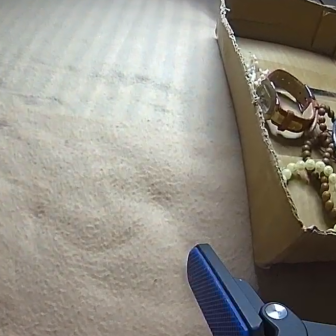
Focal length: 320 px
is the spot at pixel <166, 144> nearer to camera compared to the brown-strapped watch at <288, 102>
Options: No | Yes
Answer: Yes
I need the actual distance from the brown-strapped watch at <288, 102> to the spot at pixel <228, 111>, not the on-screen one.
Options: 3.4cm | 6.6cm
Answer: 6.6cm
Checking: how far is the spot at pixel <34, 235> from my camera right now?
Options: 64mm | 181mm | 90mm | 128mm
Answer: 181mm
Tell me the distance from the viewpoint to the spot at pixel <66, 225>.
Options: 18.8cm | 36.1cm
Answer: 18.8cm
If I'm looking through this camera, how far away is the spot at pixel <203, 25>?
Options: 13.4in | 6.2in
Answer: 13.4in
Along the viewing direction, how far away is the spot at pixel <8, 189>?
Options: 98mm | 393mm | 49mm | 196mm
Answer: 196mm
